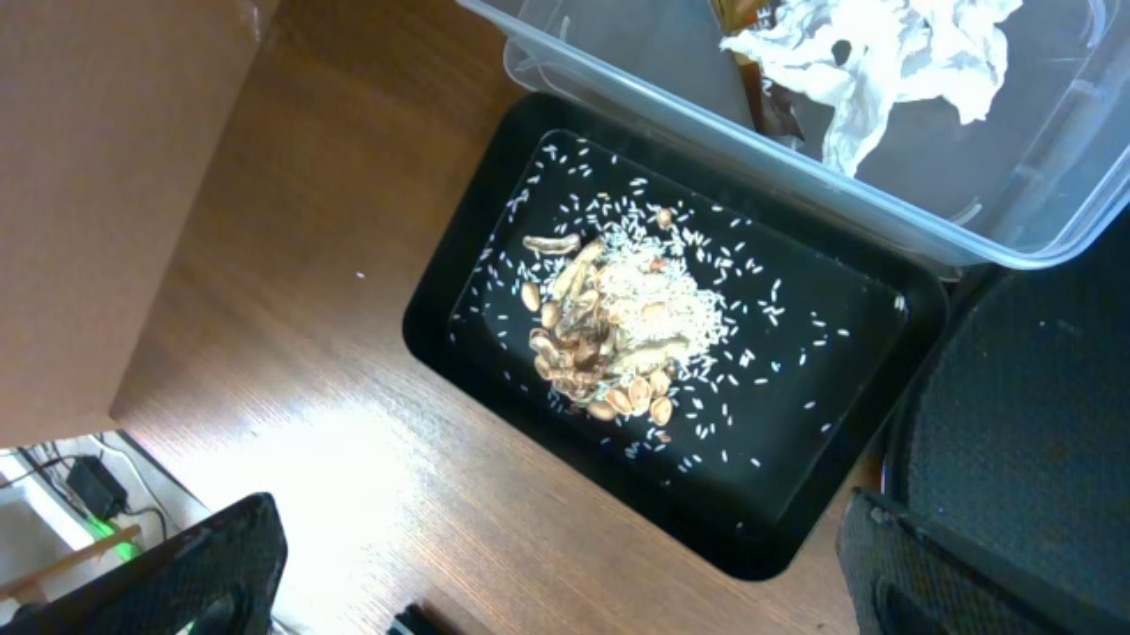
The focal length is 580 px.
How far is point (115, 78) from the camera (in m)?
0.403
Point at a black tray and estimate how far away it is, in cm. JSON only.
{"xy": [738, 505], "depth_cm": 34.2}
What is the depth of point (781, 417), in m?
0.335
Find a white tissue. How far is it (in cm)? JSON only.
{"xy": [927, 43], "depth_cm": 27.9}
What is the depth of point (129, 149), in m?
0.434
